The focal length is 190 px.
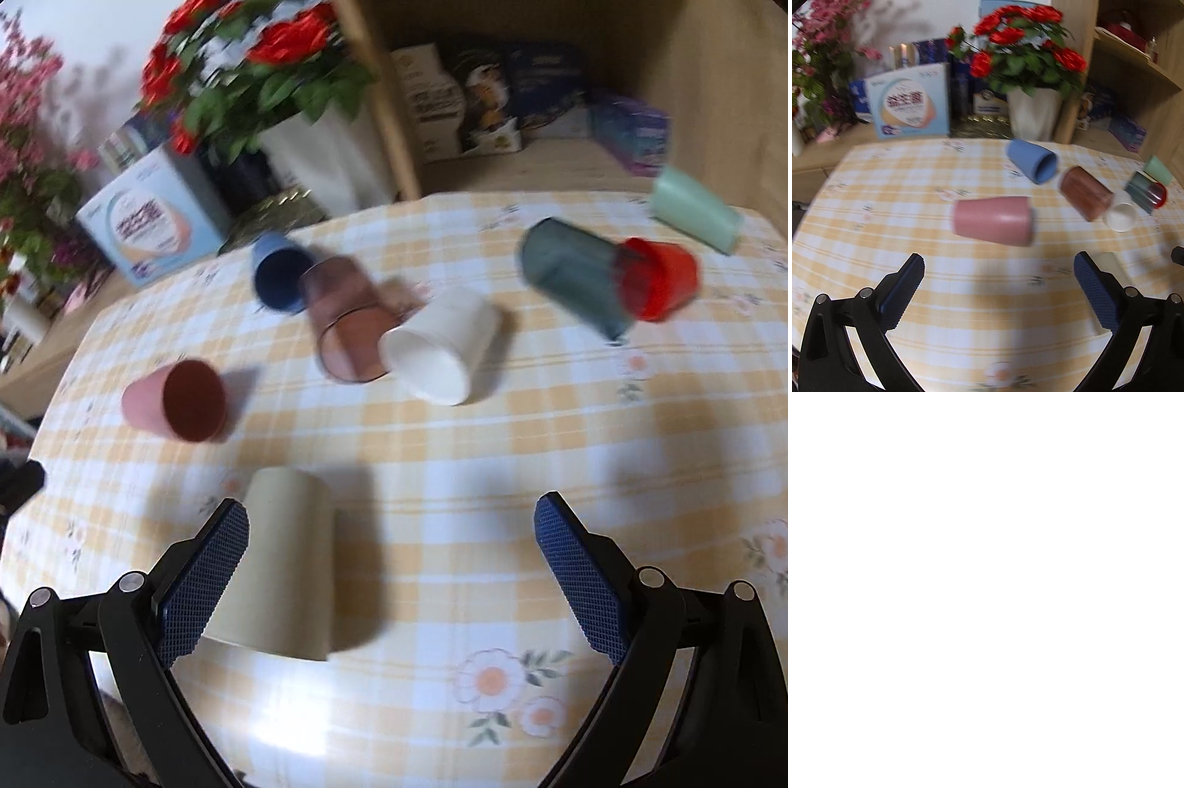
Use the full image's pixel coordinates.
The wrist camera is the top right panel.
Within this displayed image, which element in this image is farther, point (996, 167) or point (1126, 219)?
point (996, 167)

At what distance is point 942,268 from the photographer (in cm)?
24.7

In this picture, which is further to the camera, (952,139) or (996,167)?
(952,139)

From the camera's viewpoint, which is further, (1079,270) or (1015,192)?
(1015,192)

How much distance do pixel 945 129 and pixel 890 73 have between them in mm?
276

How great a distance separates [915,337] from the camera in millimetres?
172

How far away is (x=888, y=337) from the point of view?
16.5cm

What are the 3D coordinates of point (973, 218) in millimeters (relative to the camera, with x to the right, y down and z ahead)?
(-19, 30, 248)

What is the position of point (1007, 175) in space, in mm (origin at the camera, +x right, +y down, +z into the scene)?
(42, -44, 397)

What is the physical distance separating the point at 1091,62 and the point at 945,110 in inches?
26.65

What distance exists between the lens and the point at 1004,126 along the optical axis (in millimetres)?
631

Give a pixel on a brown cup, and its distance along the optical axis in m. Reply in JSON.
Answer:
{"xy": [1086, 193], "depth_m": 0.294}

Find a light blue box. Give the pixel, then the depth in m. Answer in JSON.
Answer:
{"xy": [912, 103], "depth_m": 0.498}

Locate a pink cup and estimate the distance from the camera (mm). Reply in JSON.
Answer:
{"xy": [993, 220], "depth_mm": 240}

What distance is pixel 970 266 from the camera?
0.252m

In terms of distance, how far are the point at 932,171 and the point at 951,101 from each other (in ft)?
1.226

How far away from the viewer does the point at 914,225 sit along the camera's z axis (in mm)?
298

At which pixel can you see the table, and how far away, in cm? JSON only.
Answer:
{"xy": [969, 317], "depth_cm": 20.0}

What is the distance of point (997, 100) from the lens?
0.675 metres

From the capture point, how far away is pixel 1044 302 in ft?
0.697

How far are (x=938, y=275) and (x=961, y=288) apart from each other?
0.038 meters

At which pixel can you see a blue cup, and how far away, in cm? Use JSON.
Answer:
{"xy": [1032, 160], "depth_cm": 34.3}
